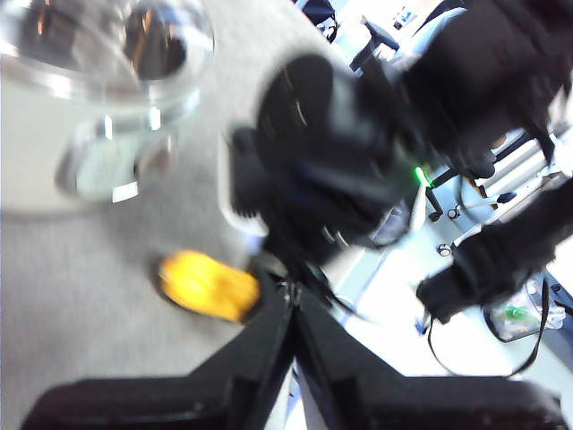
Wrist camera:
Which way is the corn seen at column 202, row 285, left or right of the gripper jaws? Answer: Left
Measured only along the gripper's pointing direction, how far away from the fingertips is the corn seen at column 202, row 285? I need it in inches. A rough figure will do. Answer: 7 inches
